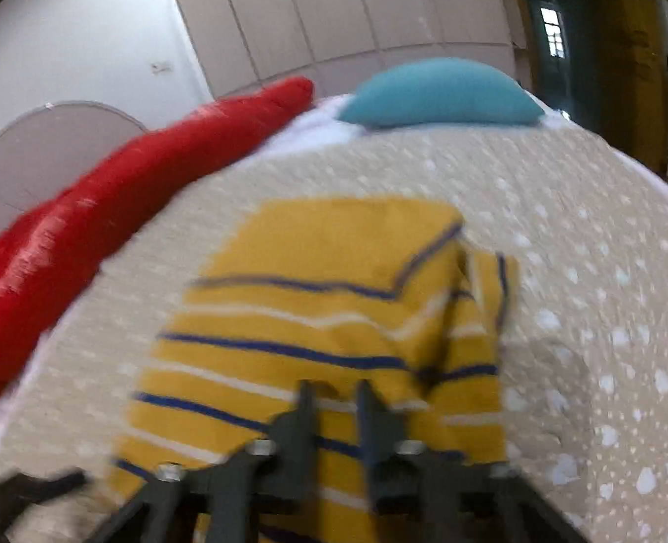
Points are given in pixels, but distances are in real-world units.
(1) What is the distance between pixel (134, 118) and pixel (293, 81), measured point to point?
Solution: Looks like 1044mm.
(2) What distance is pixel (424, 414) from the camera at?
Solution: It's about 94mm away.
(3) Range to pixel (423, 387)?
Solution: 108mm, roughly.
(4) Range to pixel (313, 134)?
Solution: Estimated at 756mm.
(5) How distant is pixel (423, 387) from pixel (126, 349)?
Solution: Estimated: 305mm.
